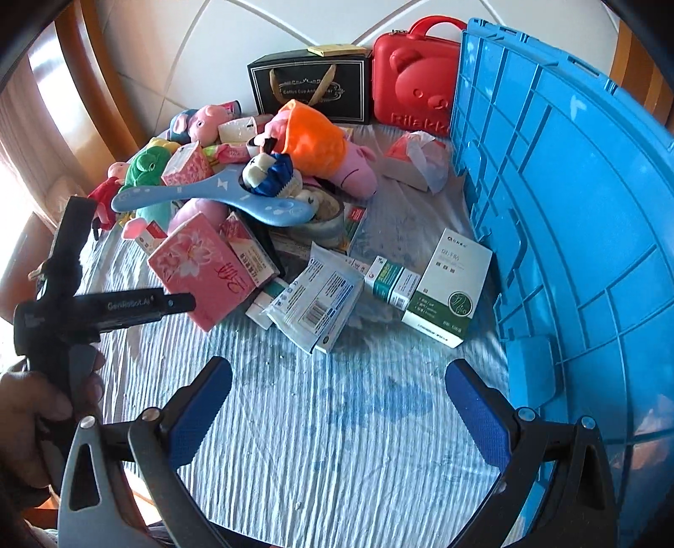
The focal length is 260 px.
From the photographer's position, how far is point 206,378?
8.8 cm

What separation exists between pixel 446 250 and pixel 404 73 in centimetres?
37.3

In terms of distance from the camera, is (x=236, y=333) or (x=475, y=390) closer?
(x=475, y=390)

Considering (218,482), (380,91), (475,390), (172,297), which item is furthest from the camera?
(380,91)

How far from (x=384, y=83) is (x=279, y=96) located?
24.3cm

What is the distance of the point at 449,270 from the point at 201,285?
29.6cm

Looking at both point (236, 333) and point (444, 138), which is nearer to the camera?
point (236, 333)

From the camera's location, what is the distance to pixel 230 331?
315 millimetres

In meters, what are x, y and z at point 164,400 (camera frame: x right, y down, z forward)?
(-0.233, 0.156, 0.270)

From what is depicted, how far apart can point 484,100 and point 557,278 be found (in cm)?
20.7

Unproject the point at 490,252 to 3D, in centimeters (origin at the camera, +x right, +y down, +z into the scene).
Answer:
(20.8, -4.5, 30.6)

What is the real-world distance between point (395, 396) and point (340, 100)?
58.6 cm

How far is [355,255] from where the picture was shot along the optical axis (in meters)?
0.358

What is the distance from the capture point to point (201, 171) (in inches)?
14.22

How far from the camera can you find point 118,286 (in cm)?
36.1

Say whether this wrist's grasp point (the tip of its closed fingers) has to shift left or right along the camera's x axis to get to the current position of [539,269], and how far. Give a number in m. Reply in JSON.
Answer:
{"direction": "right", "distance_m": 0.149}

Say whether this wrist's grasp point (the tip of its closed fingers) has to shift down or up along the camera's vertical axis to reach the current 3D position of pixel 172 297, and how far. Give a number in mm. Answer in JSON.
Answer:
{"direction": "up", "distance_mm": 26}

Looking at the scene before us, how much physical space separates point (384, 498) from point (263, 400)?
0.599 feet

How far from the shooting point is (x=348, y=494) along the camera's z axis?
0.714 ft

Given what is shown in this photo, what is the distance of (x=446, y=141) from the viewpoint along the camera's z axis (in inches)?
18.79

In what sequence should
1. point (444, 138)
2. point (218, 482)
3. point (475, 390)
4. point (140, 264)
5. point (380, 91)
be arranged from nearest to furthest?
point (475, 390) → point (218, 482) → point (140, 264) → point (380, 91) → point (444, 138)

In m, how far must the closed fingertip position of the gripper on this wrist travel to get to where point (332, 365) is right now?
0.171

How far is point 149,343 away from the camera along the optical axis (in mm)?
309

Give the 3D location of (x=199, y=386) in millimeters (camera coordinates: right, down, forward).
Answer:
(-52, 38, 83)

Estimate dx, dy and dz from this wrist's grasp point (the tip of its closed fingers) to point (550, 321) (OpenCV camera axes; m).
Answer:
(0.152, -0.011, 0.008)

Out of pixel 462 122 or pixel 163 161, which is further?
pixel 163 161

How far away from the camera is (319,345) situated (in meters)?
0.282
